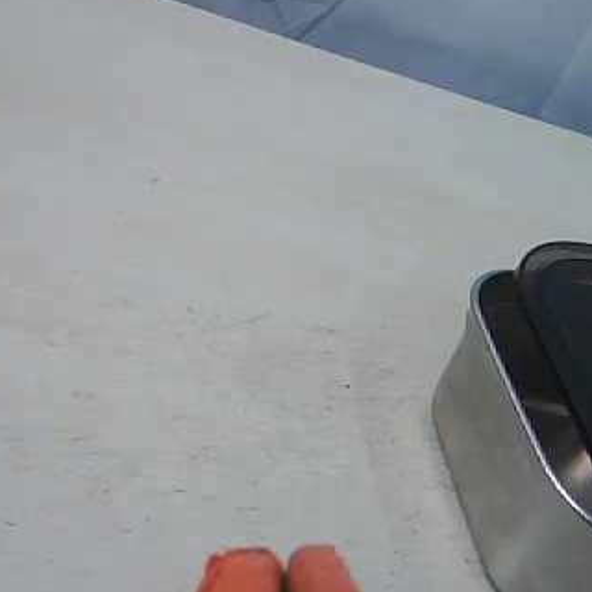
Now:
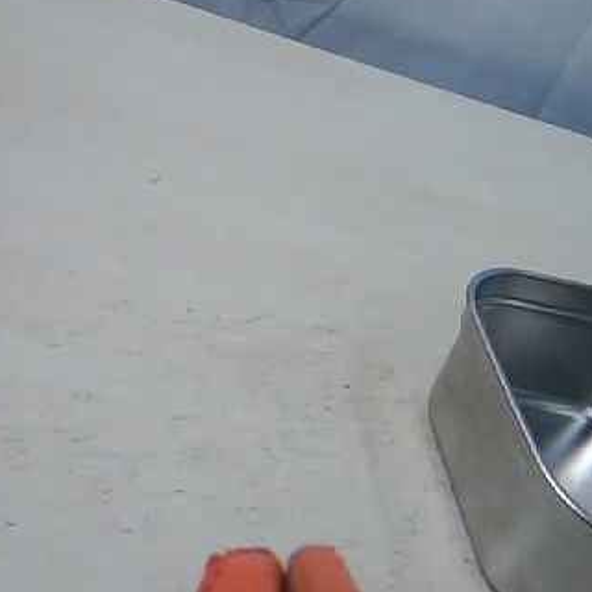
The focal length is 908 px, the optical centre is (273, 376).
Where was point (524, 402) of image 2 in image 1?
[528, 404]
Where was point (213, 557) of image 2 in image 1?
[213, 557]
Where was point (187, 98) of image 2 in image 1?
[189, 98]
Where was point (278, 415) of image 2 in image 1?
[279, 415]
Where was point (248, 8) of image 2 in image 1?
[250, 8]
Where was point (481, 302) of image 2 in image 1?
[485, 303]
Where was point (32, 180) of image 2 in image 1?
[33, 179]
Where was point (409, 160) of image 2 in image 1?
[411, 160]
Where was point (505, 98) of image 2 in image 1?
[507, 99]
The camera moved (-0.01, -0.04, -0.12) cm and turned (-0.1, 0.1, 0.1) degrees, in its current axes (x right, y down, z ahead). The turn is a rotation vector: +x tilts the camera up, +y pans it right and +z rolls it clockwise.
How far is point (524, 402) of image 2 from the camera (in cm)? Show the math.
In image 1: (528, 404)
Lens distortion: small
Corrected for the turn = (528, 404) rotated by (0.1, -0.1, -0.1) degrees = (526, 402)
Parallax in x = 526 - 524 = 2 px, too small to triangulate
Estimated depth ~ 41.4 cm
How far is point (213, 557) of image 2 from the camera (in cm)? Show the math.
In image 1: (213, 557)
Lens distortion: small
Corrected for the turn = (213, 557) rotated by (0.1, -0.1, -0.1) degrees = (212, 555)
Parallax in y = 555 - 557 = -2 px, too small to triangulate
Estimated depth ~ 28.6 cm
